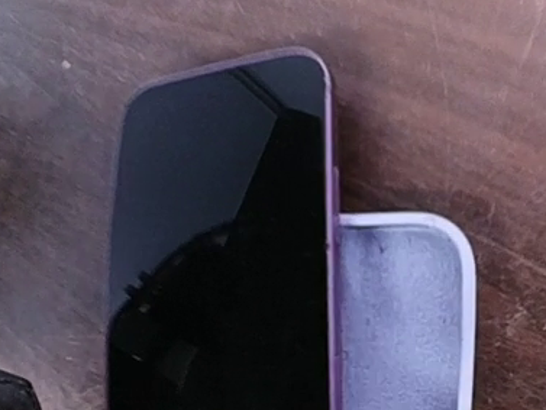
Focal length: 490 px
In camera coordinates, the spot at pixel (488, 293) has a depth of 11.4 cm.
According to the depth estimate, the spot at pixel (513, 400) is 10.6 cm from the camera.
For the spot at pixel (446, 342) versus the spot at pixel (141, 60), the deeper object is the spot at pixel (141, 60).
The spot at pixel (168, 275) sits 13.1 cm from the camera.
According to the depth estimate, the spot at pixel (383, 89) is 13.6 cm from the camera.
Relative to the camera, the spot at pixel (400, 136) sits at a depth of 13.1 cm.
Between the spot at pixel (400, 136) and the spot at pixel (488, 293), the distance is 4.8 cm.
